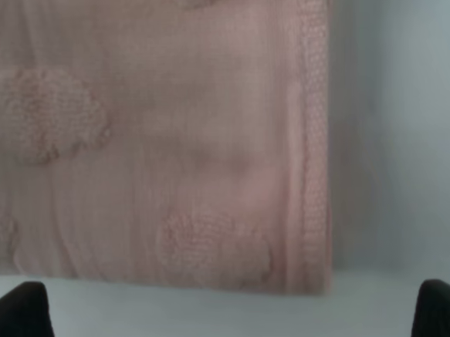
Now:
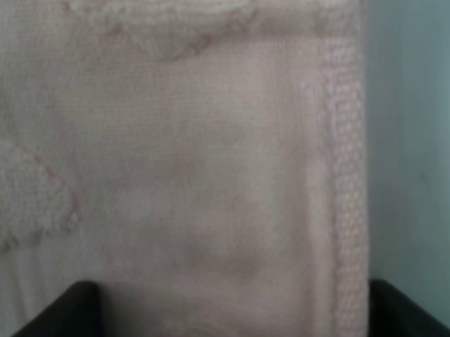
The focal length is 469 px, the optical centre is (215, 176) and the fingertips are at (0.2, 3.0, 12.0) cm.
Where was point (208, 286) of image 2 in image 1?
[209, 184]
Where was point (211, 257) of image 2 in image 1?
[212, 160]
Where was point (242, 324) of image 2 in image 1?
[233, 211]
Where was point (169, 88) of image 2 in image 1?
[190, 29]
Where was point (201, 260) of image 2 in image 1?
[206, 163]
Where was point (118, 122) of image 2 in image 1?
[150, 55]
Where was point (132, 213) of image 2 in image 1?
[154, 128]
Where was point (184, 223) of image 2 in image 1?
[194, 134]
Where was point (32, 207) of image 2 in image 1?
[75, 123]
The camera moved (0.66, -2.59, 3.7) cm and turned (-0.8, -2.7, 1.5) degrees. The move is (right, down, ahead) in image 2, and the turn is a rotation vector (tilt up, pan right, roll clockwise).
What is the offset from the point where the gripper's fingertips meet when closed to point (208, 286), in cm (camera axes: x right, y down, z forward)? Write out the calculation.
Same point in image 1: (209, 184)
Lens distortion: small
Corrected for the turn = (209, 184) rotated by (0.8, 2.7, -1.5) degrees = (231, 177)
Parallax in y = 177 - 286 = -109 px
Pixels from centre = 177 - 176 = 1 px
Depth = (focal length * move down - pixels from centre * move ahead) / parallax = (469 * (-2.59) - 1 * 3.7) / (-109) = (-1214.71 - 3.7) / (-109) = -1218.41 / (-109) = 11.2 cm
Right of the camera = (x - centre x) * depth / focal length = (208 - 215) * 11.2 / 469 = -0.2 cm
Down from the camera = (y - centre y) * depth / focal length = (286 - 176) * 11.2 / 469 = 2.6 cm
From the fingertips = (right, down, depth) - fingertips = (-0.2, 2.6, 11.2) - (0.2, 3.0, 12.0) = (-0.4, -0.4, -0.8) cm
Between the fingers? yes
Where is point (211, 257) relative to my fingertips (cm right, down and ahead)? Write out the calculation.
Same point in image 1: (212, 160)
Lens distortion: small
Corrected for the turn = (212, 160) rotated by (0.8, 2.7, -1.5) degrees = (234, 153)
Parallax in y = 153 - 257 = -104 px
Pixels from centre = 153 - 176 = -23 px
Depth = (focal length * move down - pixels from centre * move ahead) / parallax = (469 * (-2.59) - (-23) * 3.7) / (-104) = (-1214.71 - (-85.1)) / (-104) = -1129.61 / (-104) = 10.9 cm
Right of the camera = (x - centre x) * depth / focal length = (211 - 215) * 10.9 / 469 = -0.1 cm
Down from the camera = (y - centre y) * depth / focal length = (257 - 176) * 10.9 / 469 = 1.9 cm
From the fingertips = (right, down, depth) - fingertips = (-0.1, 1.9, 10.9) - (0.2, 3.0, 12.0) = (-0.3, -1.1, -1.1) cm
Between the fingers? maybe
